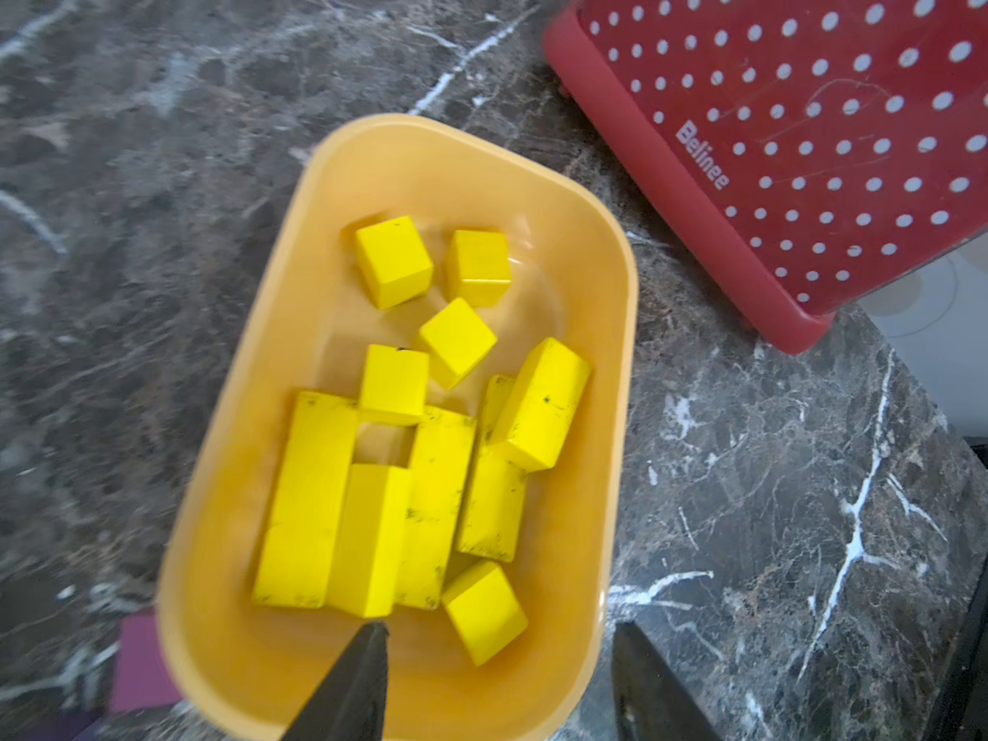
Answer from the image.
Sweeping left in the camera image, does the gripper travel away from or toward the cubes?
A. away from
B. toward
B
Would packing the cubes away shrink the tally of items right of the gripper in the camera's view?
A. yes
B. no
B
